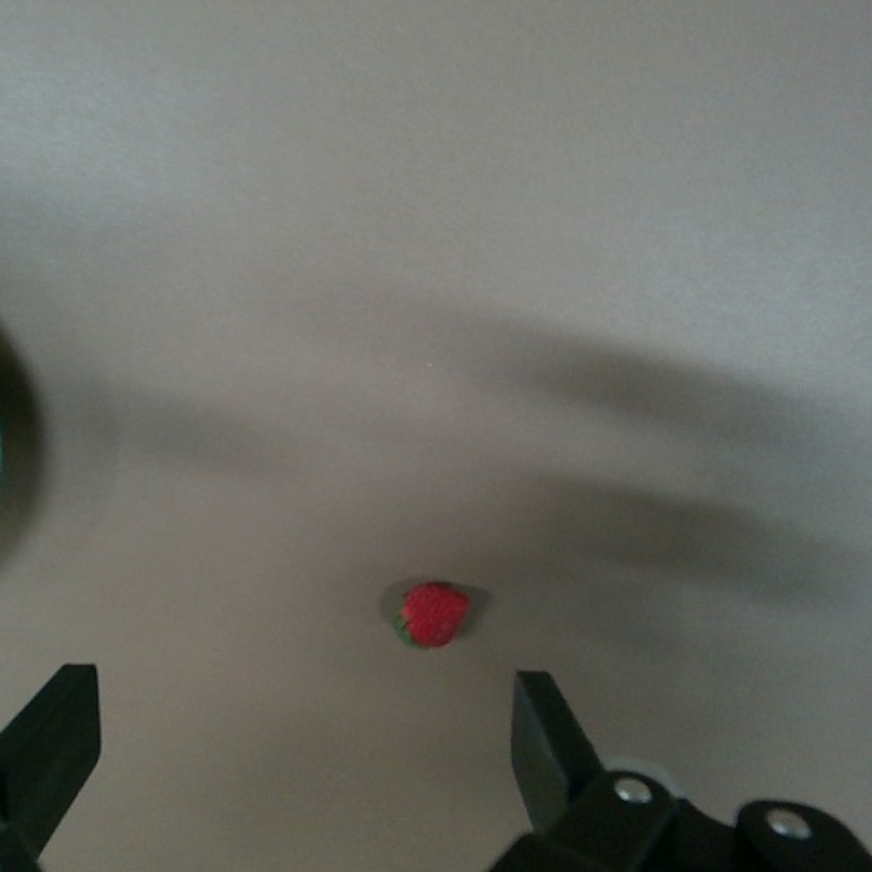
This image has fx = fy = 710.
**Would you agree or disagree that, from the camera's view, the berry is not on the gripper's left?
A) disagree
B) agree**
B

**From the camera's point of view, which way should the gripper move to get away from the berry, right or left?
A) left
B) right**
A

